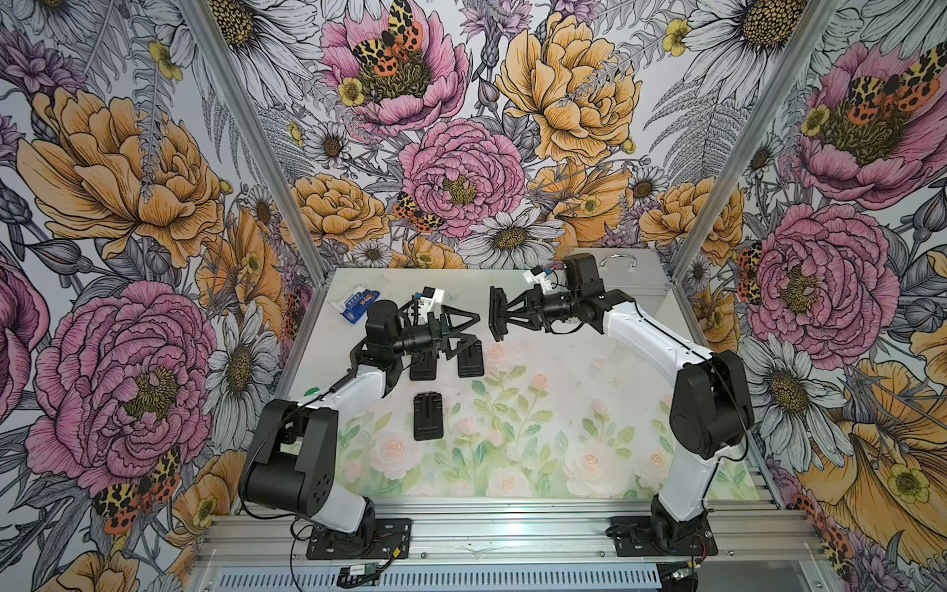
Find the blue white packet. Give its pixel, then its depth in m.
(355, 309), 1.123 m
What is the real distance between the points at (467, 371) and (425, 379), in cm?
11.4
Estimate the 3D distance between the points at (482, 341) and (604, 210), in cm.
52.5
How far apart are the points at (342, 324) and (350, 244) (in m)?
0.265
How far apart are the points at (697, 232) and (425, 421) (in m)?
0.958
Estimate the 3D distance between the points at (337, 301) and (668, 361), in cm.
90.9
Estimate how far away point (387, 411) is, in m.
0.932
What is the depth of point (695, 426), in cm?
50.2
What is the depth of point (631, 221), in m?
1.132
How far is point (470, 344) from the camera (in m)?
0.824
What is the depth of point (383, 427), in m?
0.908
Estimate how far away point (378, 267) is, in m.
1.278
